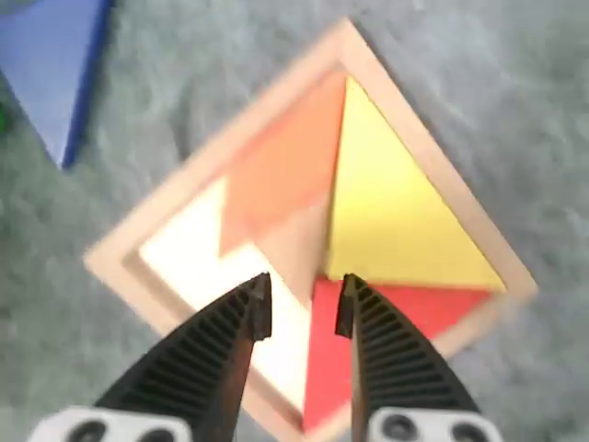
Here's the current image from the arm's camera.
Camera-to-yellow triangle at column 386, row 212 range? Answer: 14.7 cm
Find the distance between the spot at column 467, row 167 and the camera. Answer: 15.2 cm
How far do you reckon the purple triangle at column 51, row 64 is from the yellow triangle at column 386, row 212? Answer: 11.9 cm
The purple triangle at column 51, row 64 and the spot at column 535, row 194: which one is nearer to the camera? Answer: the purple triangle at column 51, row 64
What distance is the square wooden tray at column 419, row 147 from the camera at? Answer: 14.1 cm
